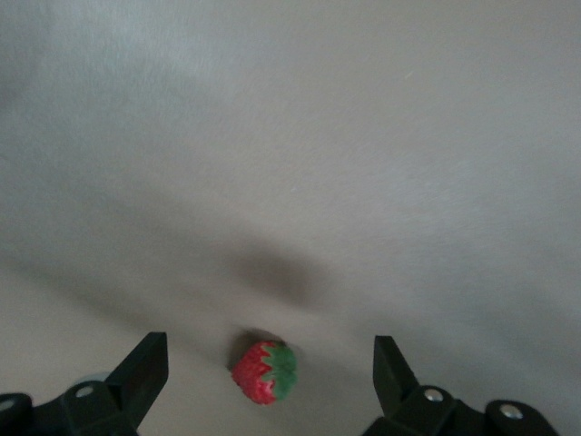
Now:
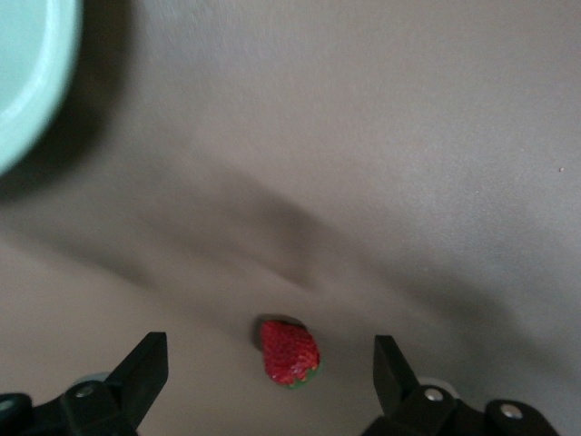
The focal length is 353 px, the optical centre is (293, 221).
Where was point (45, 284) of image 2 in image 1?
out of view
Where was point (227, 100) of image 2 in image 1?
[70, 20]
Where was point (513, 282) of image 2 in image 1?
[387, 198]
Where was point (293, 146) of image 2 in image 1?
[141, 64]
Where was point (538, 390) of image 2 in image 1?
[439, 324]
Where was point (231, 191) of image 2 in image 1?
[84, 114]
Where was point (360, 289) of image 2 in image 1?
[229, 215]
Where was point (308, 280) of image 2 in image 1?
[173, 208]
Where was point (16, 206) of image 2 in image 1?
out of view
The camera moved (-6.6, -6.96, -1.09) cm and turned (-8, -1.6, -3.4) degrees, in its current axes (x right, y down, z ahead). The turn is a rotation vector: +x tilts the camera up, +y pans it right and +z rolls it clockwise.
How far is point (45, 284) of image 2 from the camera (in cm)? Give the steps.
In image 1: out of view, so can't triangulate
Depth ≈ 20.0 cm
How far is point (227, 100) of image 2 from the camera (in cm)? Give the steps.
In image 1: (70, 20)
Lens distortion: small
Corrected for the turn = (70, 20) rotated by (8, 1.6, 3.4) degrees = (77, -61)
Shift in y = -61 − 100 = -161 px
Pixels from centre = -61 − 221 = -282 px
Depth = (focal length × move down − pixels from centre × move ahead) ÷ shift = (353 × (-6.96) − (-282) × (-1.09)) ÷ (-161) = (-2456.88 − 307.38) ÷ (-161) = -2764.26 ÷ (-161) = 17.2 cm
